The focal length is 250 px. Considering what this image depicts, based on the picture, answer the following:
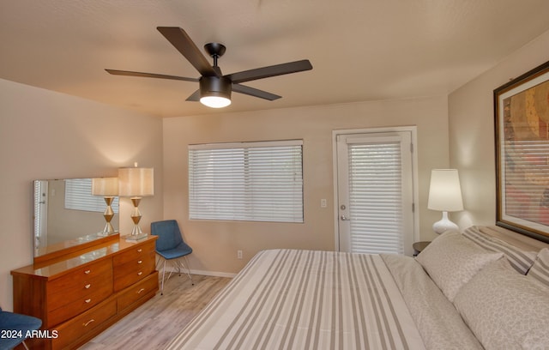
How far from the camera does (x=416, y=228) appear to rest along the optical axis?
10.1ft

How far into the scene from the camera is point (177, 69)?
2.06 metres

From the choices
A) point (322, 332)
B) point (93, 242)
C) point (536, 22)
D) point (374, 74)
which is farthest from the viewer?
point (93, 242)

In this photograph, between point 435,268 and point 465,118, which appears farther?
point 465,118

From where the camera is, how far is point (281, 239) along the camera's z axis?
352 centimetres

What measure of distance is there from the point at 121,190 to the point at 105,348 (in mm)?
1646

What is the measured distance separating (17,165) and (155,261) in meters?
1.83

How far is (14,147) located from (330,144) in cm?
330

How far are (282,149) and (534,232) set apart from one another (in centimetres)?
260

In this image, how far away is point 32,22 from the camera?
142 cm

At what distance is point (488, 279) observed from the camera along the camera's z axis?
1311mm

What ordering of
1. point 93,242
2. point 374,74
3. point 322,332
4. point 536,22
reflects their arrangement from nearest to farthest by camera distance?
point 322,332
point 536,22
point 374,74
point 93,242

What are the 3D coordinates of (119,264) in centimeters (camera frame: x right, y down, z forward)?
(-170, 99, 272)

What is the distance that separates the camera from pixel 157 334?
243 centimetres

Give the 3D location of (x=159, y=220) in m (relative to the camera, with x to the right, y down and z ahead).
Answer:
(-1.81, 0.73, 3.92)

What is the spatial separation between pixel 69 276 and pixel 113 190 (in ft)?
3.85

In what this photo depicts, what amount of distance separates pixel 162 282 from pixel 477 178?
3876 millimetres

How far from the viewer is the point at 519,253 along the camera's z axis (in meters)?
1.50

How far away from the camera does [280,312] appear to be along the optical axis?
1.43 metres

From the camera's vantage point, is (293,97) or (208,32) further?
(293,97)

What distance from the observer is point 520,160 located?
5.93 ft

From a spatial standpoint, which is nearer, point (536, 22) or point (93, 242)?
point (536, 22)

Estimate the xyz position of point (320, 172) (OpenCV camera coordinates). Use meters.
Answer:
(0.63, -0.03, 3.38)
